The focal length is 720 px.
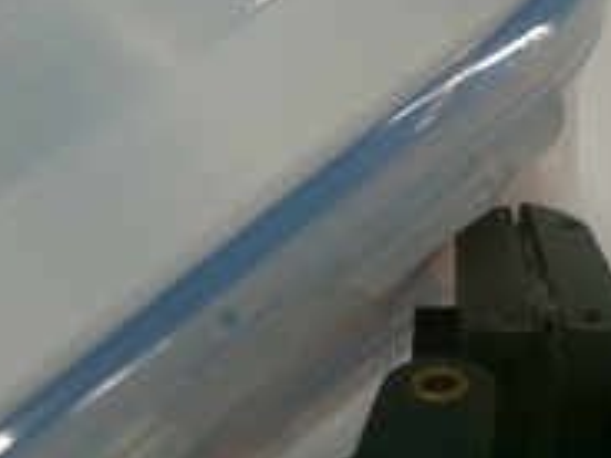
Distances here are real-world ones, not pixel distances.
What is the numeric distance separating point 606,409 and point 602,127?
8.7cm

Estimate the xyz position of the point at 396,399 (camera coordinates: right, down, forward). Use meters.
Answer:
(0.009, 0.016, 0.069)

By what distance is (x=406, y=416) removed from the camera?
67mm

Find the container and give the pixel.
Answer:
(81, 111)

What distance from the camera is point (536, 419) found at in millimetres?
75

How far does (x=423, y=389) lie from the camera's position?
7.0 cm

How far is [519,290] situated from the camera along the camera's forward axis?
0.276 ft

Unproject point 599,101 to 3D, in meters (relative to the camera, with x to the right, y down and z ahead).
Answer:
(0.062, -0.027, 0.145)

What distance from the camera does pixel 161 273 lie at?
153 millimetres

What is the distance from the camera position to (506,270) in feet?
0.291

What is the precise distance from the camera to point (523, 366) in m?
0.075

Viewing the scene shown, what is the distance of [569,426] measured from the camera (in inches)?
2.89
